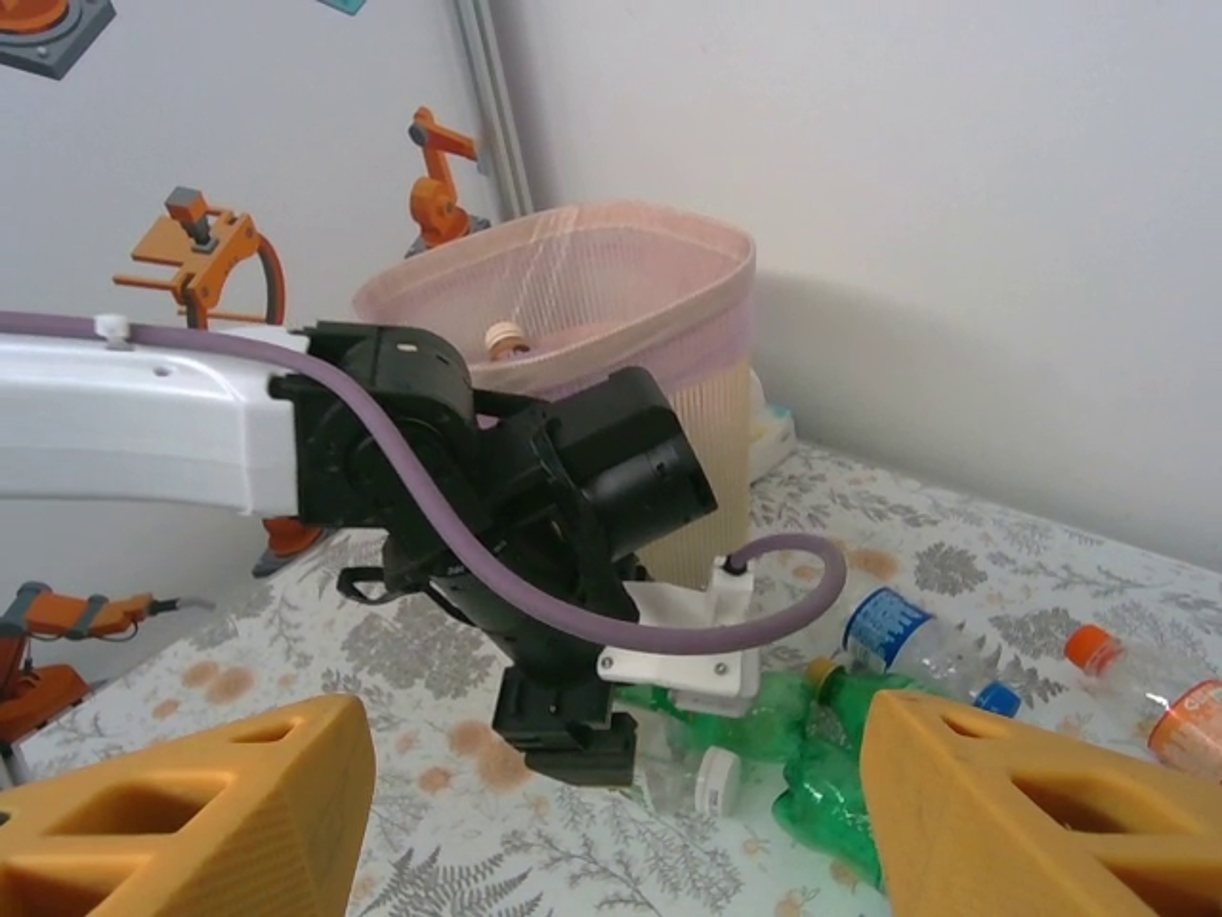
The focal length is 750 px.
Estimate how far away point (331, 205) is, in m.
0.783
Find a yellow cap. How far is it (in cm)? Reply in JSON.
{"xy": [821, 667], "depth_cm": 51.7}
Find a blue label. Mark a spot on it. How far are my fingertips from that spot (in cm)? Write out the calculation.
Where the fingertips would meet: at (617, 731), depth ≈ 9.4 cm
Blue label: at (884, 619), depth ≈ 52.7 cm
Ahead = object depth - fingertip depth = 52.7 - 9.4 = 43.3 cm
Right of the fingertips ≈ 19.1 cm
Down from the fingertips ≈ 8.0 cm
Distance = √(ahead² + right² + down²) = √(43.3² + 19.1² + 8.0²) = 48.0 cm
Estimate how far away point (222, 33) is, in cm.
66.8
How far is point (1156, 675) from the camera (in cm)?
47.3
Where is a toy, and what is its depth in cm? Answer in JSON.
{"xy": [434, 209], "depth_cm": 87.1}
